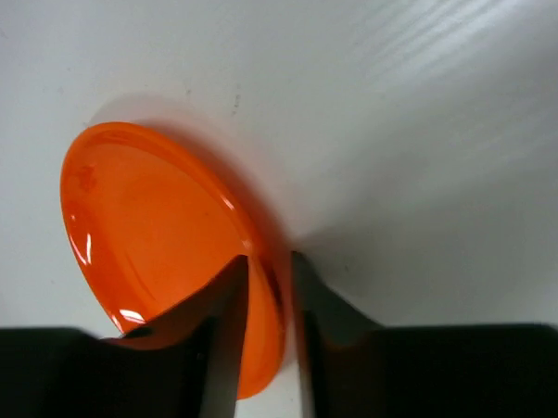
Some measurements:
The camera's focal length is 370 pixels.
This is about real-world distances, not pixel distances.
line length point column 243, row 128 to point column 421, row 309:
93 millimeters
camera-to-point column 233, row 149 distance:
148 millimeters
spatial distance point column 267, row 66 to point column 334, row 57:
25 millimeters
